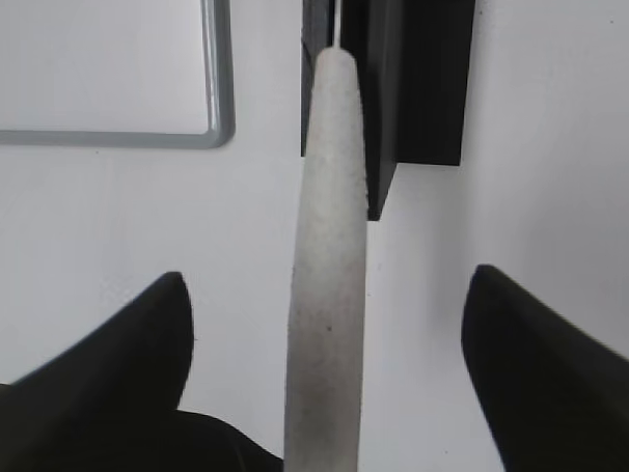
how far left right up down to get on the black stand seen at column 415, row 67
A) 1.7 inches right, 1.3 inches up
B) 1.7 inches left, 1.3 inches up
C) 1.7 inches left, 1.3 inches down
D) 1.7 inches right, 1.3 inches down
A
tcp to the black stand seen at column 415, row 67 along the approach axis, how far
A) 3.8 inches
B) 2.6 inches
C) 1.8 inches
D) 5.5 inches
D
